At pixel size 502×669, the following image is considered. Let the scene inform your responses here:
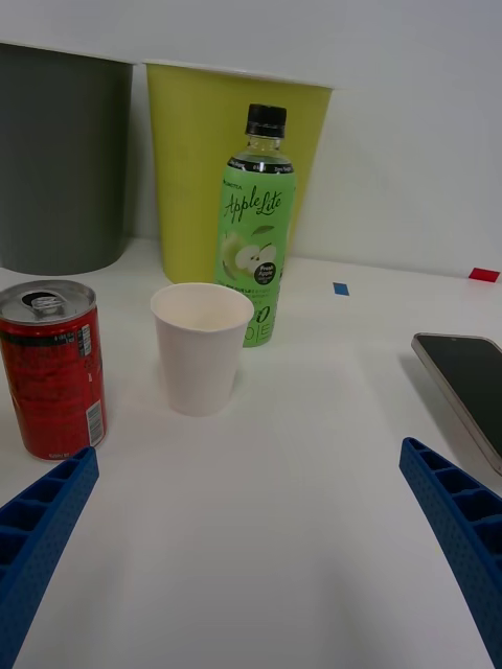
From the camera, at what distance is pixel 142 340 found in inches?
15.29

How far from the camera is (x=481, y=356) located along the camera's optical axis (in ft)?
1.177

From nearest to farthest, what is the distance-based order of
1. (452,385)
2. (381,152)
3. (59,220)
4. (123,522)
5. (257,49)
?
(123,522) → (452,385) → (59,220) → (257,49) → (381,152)

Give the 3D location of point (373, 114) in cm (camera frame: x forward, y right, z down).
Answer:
(53.0, 16.2, -28.8)

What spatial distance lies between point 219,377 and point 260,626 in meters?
0.150

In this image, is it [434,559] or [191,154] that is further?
[191,154]

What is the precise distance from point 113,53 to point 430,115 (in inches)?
16.16

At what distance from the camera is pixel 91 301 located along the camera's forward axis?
230mm

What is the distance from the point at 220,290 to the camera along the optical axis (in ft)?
1.024

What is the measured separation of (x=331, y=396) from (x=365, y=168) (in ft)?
1.215

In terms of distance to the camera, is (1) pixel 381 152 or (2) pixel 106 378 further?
(1) pixel 381 152

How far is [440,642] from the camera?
0.640ft

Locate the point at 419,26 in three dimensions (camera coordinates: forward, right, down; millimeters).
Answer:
(478, 200, -364)

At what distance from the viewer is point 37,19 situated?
490mm

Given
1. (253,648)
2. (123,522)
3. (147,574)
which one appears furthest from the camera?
(123,522)

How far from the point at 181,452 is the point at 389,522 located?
0.139m

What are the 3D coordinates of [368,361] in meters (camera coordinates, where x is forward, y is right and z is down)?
(0.403, 0.117, 0.025)

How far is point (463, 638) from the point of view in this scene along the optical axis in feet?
0.649

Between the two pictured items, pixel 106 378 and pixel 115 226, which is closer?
pixel 106 378

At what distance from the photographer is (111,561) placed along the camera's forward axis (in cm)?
20.9

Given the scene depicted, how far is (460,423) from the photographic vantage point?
13.25 inches

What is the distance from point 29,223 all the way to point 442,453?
1.509 ft

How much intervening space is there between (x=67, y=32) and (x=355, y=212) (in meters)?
0.435
